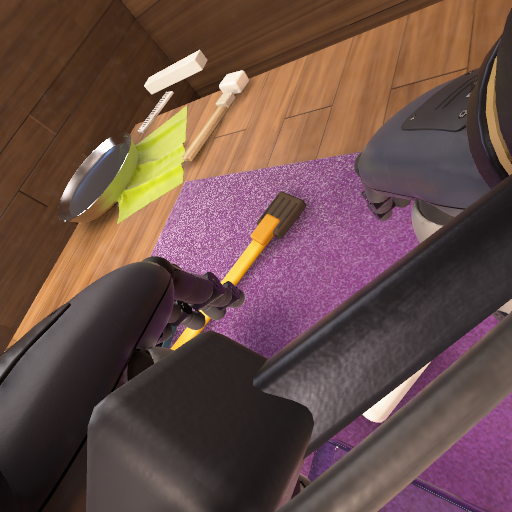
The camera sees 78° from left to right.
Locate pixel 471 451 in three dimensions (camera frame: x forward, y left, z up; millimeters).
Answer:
(325, -222, -201)

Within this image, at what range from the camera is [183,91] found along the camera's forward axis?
2.146 m

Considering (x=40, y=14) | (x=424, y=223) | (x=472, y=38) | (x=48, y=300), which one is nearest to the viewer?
(x=424, y=223)

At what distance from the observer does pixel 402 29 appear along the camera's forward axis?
2.349 feet

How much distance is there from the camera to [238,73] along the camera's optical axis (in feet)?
3.231

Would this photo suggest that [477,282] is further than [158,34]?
No

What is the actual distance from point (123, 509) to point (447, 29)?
2.864 ft

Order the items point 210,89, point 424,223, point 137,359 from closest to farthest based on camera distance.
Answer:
point 137,359
point 424,223
point 210,89

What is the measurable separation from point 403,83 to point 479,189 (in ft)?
2.237

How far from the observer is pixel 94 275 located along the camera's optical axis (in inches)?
38.76

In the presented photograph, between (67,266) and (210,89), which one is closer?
(67,266)

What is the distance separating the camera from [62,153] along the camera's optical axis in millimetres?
1580

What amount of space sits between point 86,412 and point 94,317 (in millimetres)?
29

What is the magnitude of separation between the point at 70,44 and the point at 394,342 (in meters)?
2.113

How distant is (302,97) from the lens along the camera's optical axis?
0.809 m

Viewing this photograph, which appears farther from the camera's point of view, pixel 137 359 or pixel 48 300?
pixel 48 300

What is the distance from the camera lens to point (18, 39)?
142.3cm

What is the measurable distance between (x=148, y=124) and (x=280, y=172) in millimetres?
881

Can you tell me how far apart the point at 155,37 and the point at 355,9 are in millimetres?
1190

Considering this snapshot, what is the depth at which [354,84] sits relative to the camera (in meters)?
0.719

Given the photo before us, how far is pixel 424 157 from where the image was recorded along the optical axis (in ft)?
0.346

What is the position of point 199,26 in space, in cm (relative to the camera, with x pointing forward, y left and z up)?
(178.0, 31.8, 129.3)

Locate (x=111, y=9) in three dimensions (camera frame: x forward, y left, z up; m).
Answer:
(1.745, 0.798, 1.361)
